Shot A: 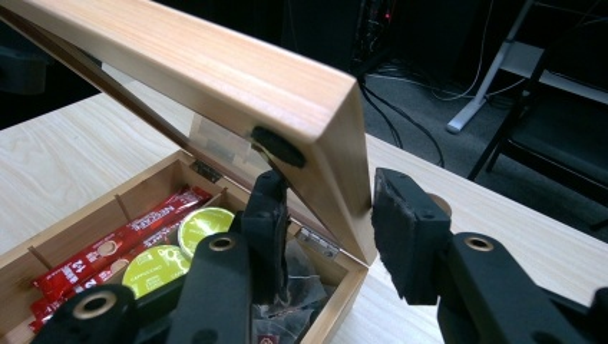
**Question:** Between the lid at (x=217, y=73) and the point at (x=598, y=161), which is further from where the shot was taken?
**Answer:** The point at (x=598, y=161)

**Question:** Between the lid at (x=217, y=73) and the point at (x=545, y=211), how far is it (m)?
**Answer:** Approx. 1.599 m

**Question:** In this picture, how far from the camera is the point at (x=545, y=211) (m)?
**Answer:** Approx. 1.279 m

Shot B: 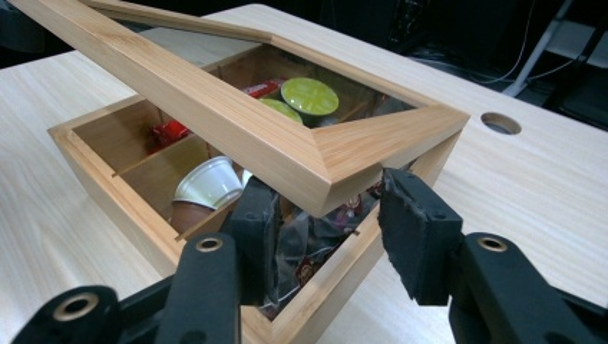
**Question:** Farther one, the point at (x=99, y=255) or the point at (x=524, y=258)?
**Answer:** The point at (x=99, y=255)

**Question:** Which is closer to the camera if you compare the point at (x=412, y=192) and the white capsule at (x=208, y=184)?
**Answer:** The point at (x=412, y=192)

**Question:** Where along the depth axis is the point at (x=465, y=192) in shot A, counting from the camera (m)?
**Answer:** Approx. 0.427 m

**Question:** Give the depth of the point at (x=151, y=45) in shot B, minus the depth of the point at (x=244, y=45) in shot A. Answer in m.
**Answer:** 0.097 m

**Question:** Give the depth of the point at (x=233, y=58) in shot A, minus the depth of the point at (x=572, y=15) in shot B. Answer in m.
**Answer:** -1.424 m

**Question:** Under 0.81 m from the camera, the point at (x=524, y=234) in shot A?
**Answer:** Yes

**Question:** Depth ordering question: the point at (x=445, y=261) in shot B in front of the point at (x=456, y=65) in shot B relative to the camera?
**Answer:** Yes

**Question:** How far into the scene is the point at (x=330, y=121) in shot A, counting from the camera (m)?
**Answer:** Approx. 0.055 m

